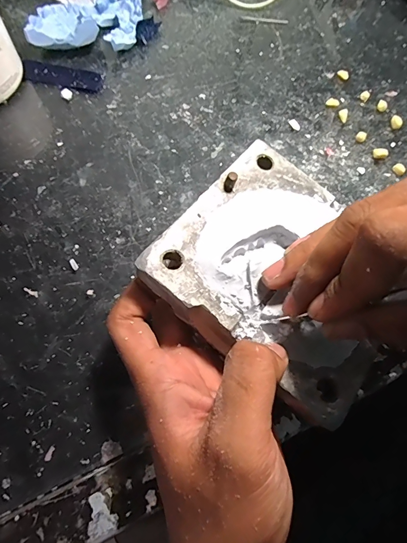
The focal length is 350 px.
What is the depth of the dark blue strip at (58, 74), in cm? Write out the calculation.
Edges: (24, 70), (103, 84)
Physical size ~ 7.2 cm
Size in the image = sqrt((103 - 24)**2 + (84 - 70)**2) = 80 px
Distance = focal length * physical size / size in the image = 350 * 7.2 / 80 = 31.5 cm
